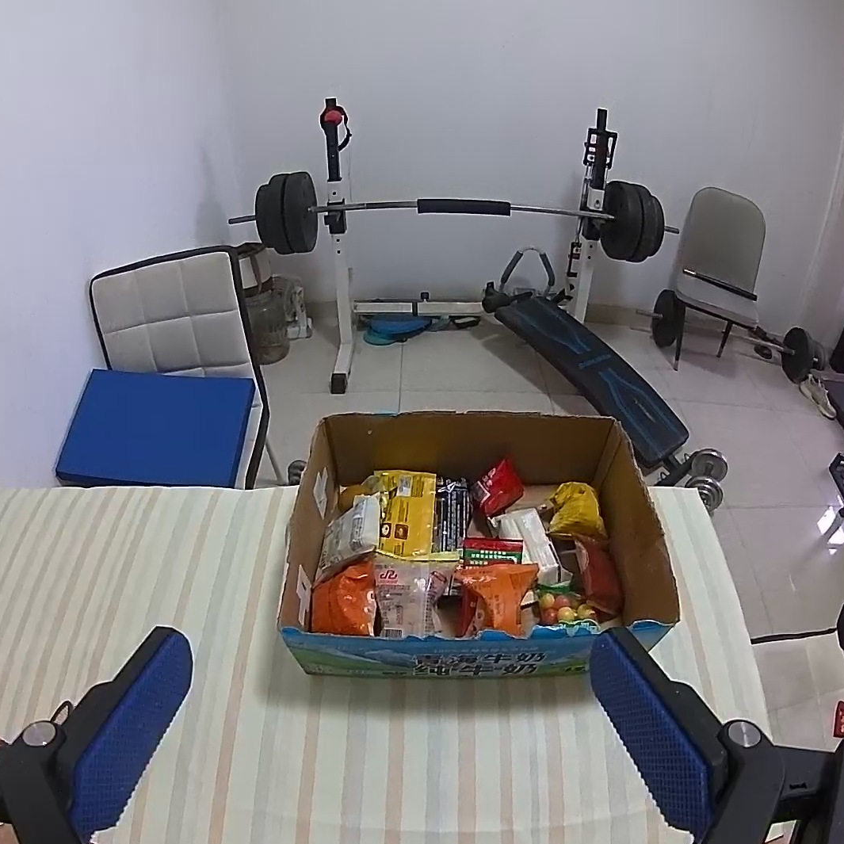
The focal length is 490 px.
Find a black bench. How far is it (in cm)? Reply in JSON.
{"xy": [591, 360], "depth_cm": 161.6}
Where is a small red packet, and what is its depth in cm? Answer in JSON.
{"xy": [498, 483], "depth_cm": 53.1}
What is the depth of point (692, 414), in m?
1.686
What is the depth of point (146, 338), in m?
1.010
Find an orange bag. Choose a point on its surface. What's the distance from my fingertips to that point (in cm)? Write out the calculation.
Where the fingertips would meet: pixel (387, 615), depth: about 13.1 cm
Orange bag: pixel (344, 599), depth: about 41.9 cm
Forward = object depth - fingertip depth = 41.9 - 13.1 = 28.8 cm
Right of the fingertips: about -3.8 cm
Down from the fingertips: about 6.2 cm
Straight-line distance = sqrt(forward^2 + right^2 + down^2) = sqrt(28.8^2 + (-3.8)^2 + 6.2^2) = 29.7 cm
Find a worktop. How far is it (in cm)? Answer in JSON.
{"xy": [67, 583], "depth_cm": 50.1}
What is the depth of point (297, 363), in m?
1.965
